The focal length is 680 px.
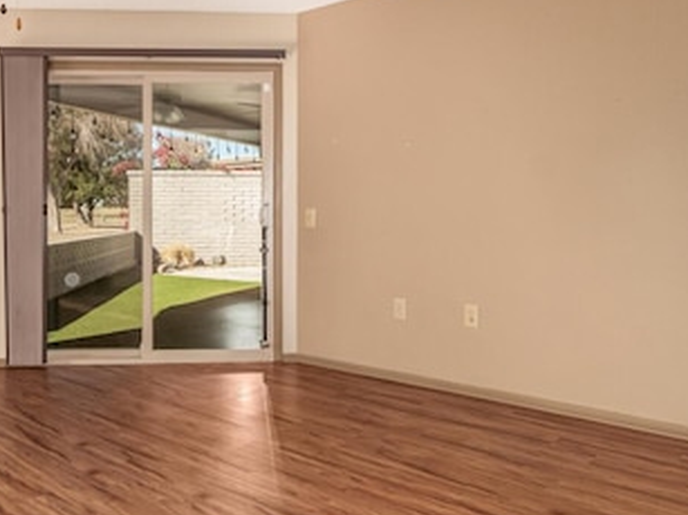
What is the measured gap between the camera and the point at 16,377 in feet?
14.7

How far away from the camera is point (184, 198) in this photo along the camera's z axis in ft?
16.2

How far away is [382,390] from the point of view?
14.3 ft

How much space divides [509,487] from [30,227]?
3.54 metres

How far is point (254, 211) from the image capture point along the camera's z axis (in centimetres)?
503

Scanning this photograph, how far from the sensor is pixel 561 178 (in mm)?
3879

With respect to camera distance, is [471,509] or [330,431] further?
[330,431]

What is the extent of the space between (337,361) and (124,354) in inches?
60.6

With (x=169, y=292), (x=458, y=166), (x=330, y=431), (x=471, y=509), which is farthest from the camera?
(x=169, y=292)

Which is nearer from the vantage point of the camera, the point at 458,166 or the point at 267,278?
the point at 458,166

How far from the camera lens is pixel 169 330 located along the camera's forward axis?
5050mm

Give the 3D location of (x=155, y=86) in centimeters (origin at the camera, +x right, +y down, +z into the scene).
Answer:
(-138, -126, 481)

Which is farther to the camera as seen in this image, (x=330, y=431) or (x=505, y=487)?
(x=330, y=431)

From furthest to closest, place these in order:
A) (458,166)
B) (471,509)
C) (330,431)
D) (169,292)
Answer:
(169,292) → (458,166) → (330,431) → (471,509)

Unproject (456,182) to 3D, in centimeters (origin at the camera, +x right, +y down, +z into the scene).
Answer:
(68, -48, 427)

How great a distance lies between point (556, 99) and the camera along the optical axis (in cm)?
387

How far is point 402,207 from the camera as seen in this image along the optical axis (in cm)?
449

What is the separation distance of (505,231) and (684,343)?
107 centimetres

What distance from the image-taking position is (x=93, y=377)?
450 centimetres

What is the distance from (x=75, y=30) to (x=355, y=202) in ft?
7.70

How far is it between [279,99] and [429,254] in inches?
62.6

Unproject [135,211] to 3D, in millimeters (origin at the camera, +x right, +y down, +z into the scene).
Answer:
(-1538, -344, 4902)

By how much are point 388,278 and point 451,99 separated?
4.04 feet
